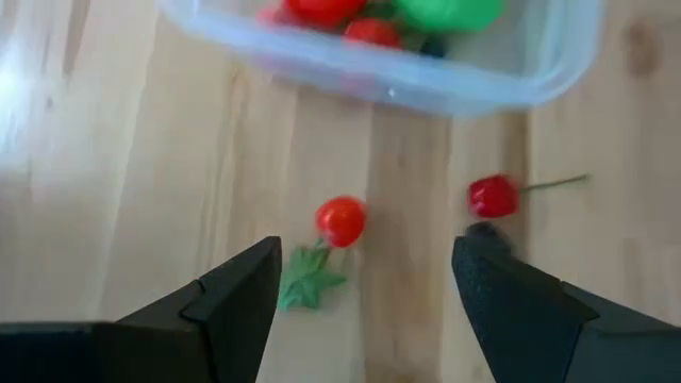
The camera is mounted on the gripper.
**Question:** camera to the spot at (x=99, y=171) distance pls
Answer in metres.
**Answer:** 0.196 metres from the camera.

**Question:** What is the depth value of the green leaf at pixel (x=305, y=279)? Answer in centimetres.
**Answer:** Estimated at 16.9 centimetres.

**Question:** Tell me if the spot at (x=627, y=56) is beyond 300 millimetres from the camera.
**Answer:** No.

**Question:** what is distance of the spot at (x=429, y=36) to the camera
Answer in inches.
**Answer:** It's about 7.6 inches away.

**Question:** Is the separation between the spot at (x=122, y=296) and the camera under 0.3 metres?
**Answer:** Yes.

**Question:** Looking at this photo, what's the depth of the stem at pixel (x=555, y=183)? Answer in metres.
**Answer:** Roughly 0.188 metres.

